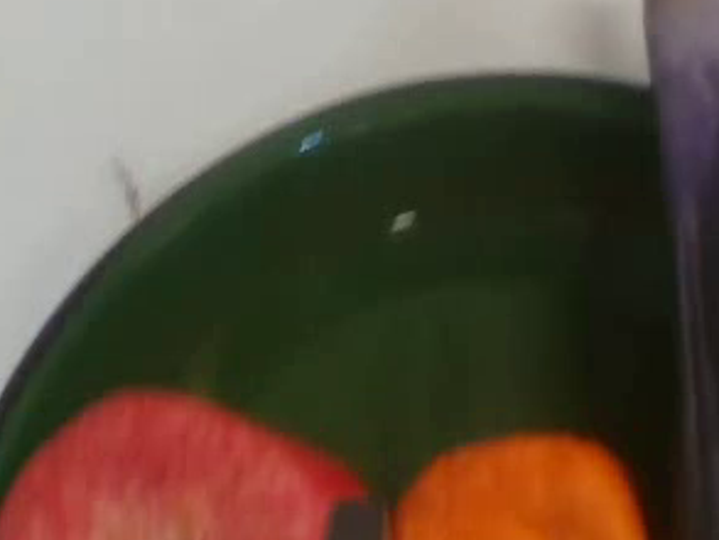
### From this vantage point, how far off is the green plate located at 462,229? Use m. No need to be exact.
0.33 metres

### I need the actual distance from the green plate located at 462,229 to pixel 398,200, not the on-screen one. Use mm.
16 millimetres

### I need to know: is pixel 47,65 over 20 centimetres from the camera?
yes

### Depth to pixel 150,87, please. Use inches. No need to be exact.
14 inches

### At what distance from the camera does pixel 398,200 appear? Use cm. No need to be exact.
33 centimetres

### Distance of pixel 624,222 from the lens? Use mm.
323 millimetres

